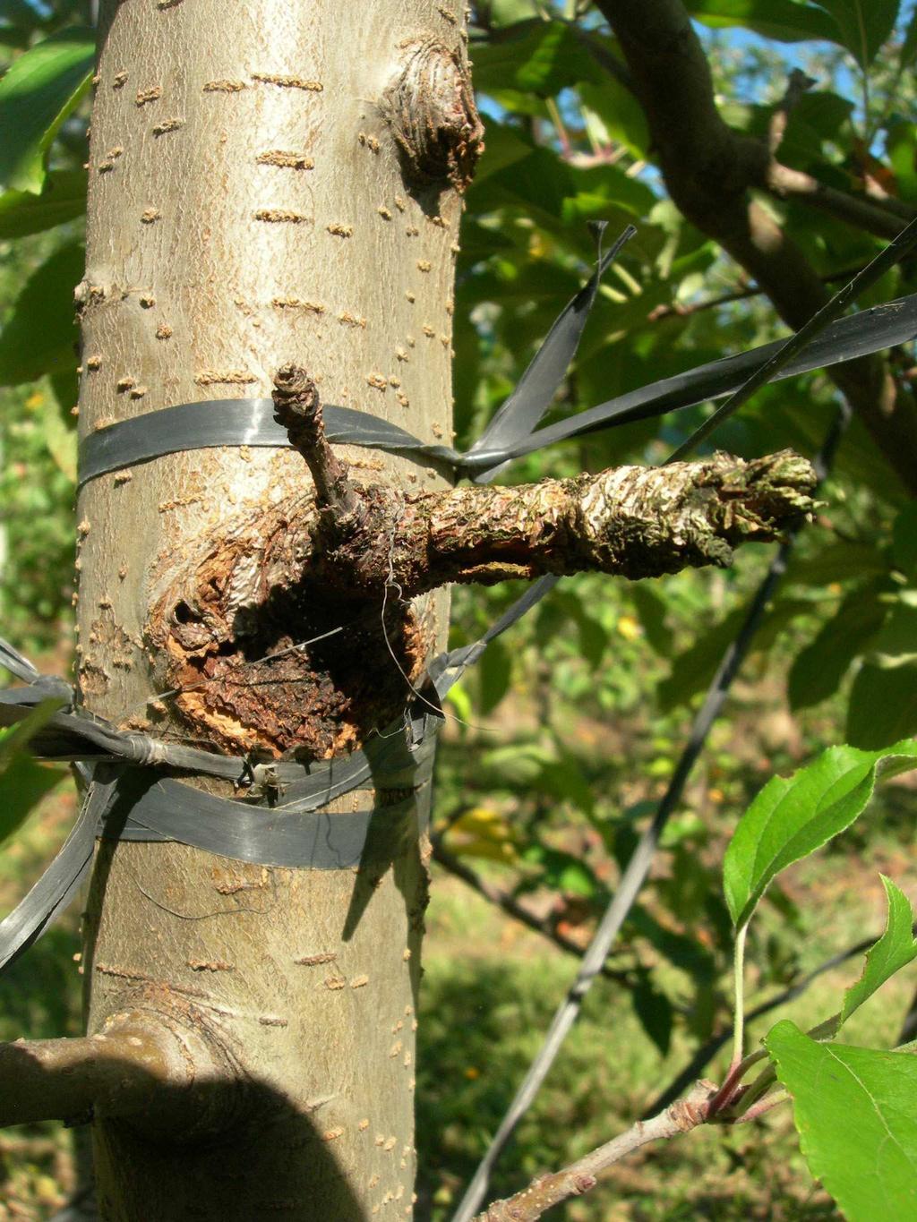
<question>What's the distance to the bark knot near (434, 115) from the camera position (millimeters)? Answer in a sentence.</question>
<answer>The camera is separated from the bark knot near (434, 115) by 363 mm.</answer>
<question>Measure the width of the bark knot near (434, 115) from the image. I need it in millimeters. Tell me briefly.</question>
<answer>In reality, the bark knot near (434, 115) is 20 mm wide.</answer>
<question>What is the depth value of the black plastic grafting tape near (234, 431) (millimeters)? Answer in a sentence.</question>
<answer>Along the camera's viewing axis, the black plastic grafting tape near (234, 431) is 345 mm out.</answer>
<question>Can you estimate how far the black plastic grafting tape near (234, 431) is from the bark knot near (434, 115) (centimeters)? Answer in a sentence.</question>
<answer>The distance from the bark knot near (434, 115) to the black plastic grafting tape near (234, 431) is 8.5 cm.</answer>
